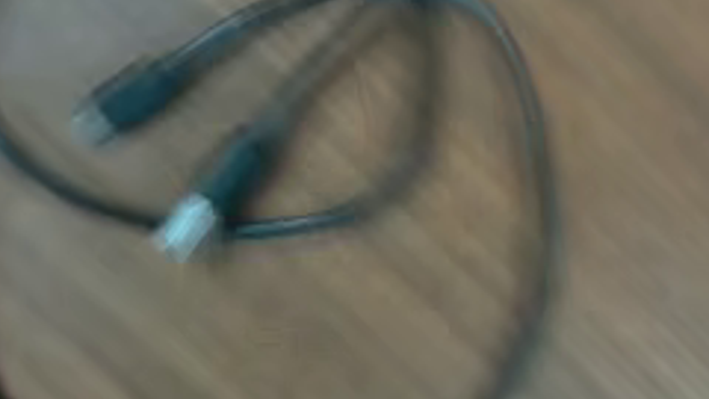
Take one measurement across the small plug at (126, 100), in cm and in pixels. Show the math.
Actual span ≈ 2.8 cm
Edge pixels: (75, 135), (181, 64)
Span in the image = √((181 - 75)² + (135 - 64)²) = 128 px
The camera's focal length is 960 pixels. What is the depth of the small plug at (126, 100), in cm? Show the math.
Depth = focal length × actual span / span in the image = 960 × 2.8 / 128 = 21.0 cm
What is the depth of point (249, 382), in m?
0.220
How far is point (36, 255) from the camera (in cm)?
21.7
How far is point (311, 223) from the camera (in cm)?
21.0
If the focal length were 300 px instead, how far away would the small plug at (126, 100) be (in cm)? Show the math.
Depth = focal length × actual span / span in the image = 300 × 2.8 / 128 = 6.6 cm
